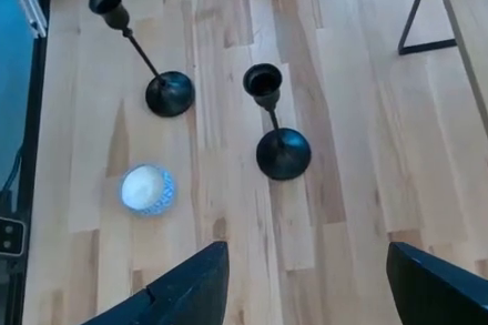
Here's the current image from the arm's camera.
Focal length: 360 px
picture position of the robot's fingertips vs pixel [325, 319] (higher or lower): higher
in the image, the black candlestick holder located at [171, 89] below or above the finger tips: above
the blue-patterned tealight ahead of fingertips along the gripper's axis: 31.8 centimetres
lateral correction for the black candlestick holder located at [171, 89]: left
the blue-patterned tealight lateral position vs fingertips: 17.4 centimetres left
